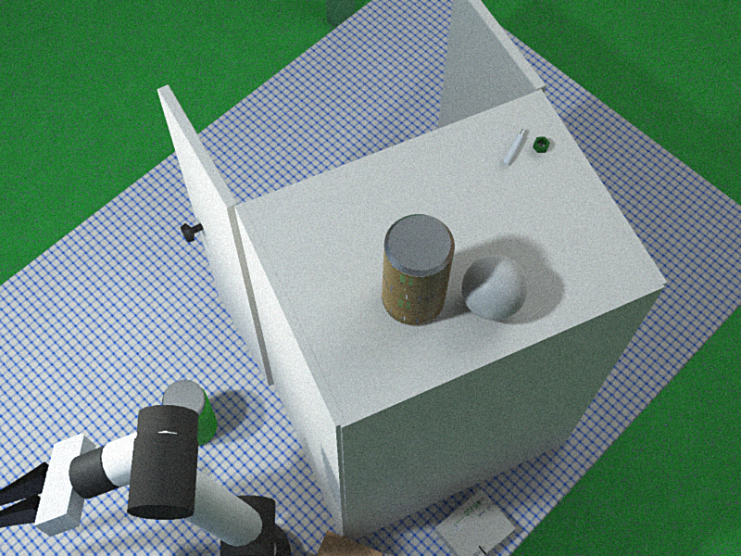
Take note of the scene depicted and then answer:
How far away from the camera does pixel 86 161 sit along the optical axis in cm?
261.8

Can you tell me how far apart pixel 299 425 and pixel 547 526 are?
0.999 m

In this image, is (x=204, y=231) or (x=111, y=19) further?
(x=111, y=19)

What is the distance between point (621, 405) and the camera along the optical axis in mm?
1575

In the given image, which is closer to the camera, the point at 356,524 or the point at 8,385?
the point at 356,524

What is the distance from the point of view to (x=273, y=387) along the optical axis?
158.2 centimetres

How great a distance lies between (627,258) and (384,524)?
62.6 cm

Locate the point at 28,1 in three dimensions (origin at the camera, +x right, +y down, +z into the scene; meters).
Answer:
(-0.983, -0.794, 2.855)

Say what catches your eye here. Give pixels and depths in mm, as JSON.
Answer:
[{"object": "plug", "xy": [514, 147], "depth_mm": 1108}, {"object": "ball", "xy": [495, 287], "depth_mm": 971}]

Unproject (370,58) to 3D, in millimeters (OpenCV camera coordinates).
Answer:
(1, -412, 1872)

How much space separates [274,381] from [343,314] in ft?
1.801

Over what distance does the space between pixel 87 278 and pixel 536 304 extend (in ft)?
2.963

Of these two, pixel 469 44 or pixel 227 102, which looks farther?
pixel 227 102

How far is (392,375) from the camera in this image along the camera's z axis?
3.270 ft

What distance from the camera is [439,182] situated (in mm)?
1098

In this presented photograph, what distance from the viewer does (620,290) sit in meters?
1.041

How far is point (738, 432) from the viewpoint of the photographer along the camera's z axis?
2309mm

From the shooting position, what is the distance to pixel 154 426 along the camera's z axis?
112.5 cm
